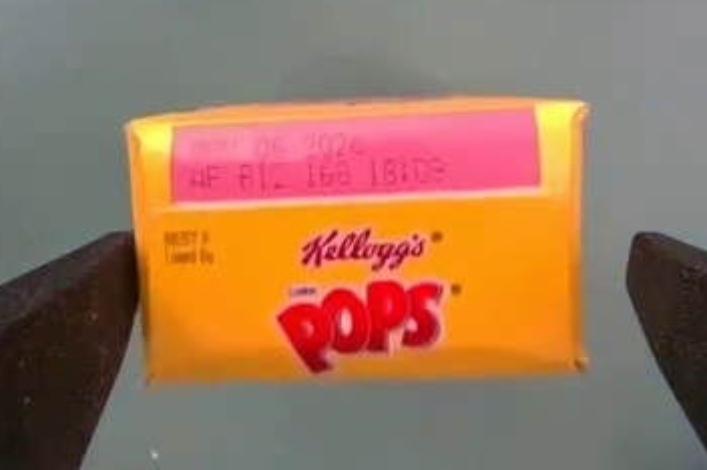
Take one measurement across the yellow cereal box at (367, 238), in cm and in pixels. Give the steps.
True size ≈ 6.6 cm
Endpoints: (137, 243), (579, 235)
Apparent size = √((579 − 137)² + (243 − 235)²) = 442 px
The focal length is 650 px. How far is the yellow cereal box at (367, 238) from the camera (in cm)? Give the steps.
Distance = focal length × true size ÷ apparent size = 650 × 6.6 ÷ 442 = 9.7 cm
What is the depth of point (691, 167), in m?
0.223
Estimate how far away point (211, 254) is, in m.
0.097
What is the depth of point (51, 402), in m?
0.079
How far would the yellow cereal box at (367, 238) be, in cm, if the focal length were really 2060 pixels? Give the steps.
Distance = focal length × true size ÷ apparent size = 2060 × 6.6 ÷ 442 = 30.8 cm
